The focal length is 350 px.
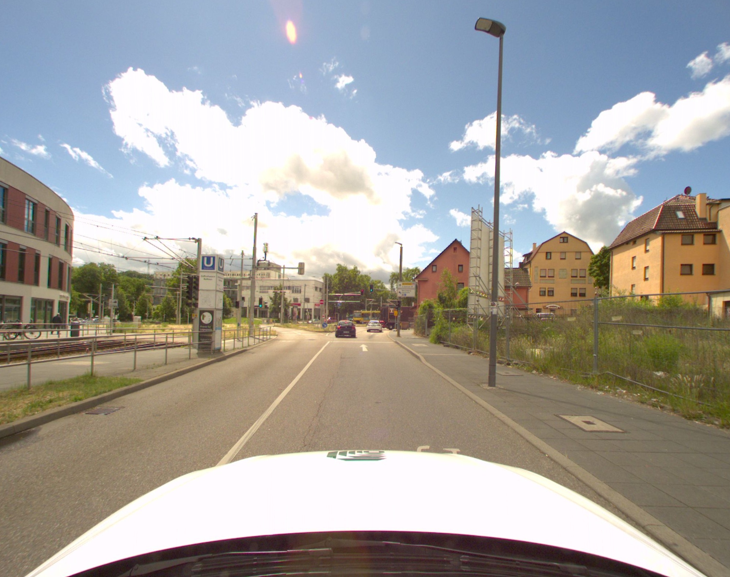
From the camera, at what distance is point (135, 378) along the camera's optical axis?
296 inches

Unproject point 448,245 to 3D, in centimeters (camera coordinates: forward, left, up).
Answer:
(4359, -1003, 503)

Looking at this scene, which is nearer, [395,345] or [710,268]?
[395,345]

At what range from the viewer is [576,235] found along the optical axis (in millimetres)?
60845

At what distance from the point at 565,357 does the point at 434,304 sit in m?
25.6

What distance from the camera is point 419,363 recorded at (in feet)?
38.9

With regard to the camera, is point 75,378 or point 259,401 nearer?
point 259,401

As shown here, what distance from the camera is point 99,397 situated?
5.98 m

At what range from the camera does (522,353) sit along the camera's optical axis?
11.4 meters

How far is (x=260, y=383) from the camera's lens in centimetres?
811

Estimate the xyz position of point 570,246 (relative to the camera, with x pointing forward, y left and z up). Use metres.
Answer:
(61.00, -34.17, 6.69)

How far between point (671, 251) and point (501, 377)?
41.4 m

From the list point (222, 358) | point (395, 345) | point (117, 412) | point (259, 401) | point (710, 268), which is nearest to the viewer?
point (117, 412)

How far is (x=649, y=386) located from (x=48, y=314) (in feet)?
138

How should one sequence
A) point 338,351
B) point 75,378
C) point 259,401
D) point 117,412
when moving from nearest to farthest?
point 117,412 < point 259,401 < point 75,378 < point 338,351

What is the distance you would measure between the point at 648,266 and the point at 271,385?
48.0m

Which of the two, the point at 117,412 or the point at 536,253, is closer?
the point at 117,412

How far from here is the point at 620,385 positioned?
7.46 meters

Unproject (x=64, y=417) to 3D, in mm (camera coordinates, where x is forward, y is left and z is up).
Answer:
(5099, 4624, -1948)

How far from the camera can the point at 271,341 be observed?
77.3ft

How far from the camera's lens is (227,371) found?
31.9 feet

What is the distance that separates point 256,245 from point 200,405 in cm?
2511

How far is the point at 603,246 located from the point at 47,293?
6677cm
